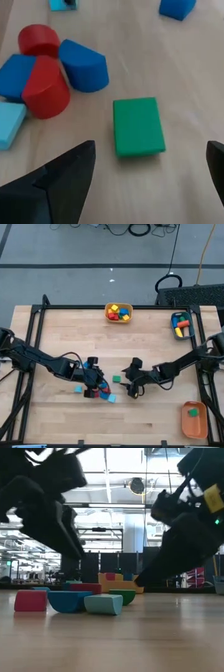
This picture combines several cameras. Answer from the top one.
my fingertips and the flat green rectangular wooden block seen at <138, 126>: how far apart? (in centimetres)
2.0 centimeters.
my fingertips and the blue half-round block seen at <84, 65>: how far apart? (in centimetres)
7.5 centimeters.
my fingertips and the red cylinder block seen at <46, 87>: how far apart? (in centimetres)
7.9 centimeters.
